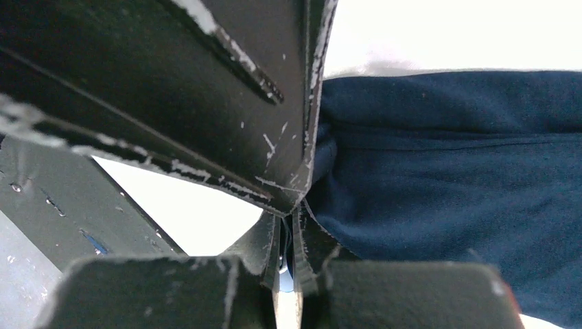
Need depth of pixel (278, 51) from the camera. Use meters. A rough figure will do.
=> Pixel (278, 51) is at a depth of 0.06 m.
What distance separates pixel (446, 132) from the camera in meters? A rough figure will do.
=> Pixel (446, 132) appears at a camera distance of 0.14 m.
Measure how much further back pixel (158, 185) is relative to pixel (504, 236). Use meters. A rough figure will do.
=> The extra depth of pixel (158, 185) over pixel (504, 236) is 0.06 m.
What's the 3D distance pixel (158, 185) to pixel (504, 236) in meters? A rough figure will do.
=> The actual distance between pixel (158, 185) and pixel (504, 236) is close to 0.20 m.
I'd like the distance from the camera to pixel (484, 27). Use meters. A rough figure will do.
=> Along the camera's viewing axis, pixel (484, 27) is 0.11 m out.
Find out if pixel (274, 157) is farther than 0.05 m from the camera
True or false?
=> True
What's the depth of pixel (101, 221) in this frame in meters? A rough figure will do.
=> The picture puts pixel (101, 221) at a depth of 0.23 m.
